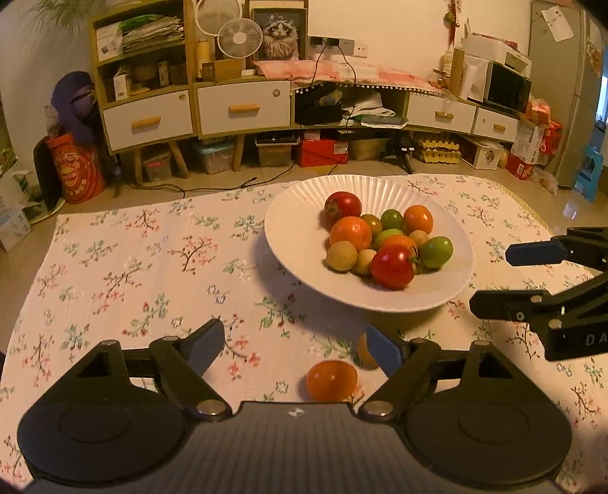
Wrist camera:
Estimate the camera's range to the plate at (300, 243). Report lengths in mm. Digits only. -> 266
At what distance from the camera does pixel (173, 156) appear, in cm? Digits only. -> 108.3
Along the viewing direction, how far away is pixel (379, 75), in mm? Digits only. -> 1014
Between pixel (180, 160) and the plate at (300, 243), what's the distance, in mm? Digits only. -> 1029
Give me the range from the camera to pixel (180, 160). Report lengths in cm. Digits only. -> 107.5
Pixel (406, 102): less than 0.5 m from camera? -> no
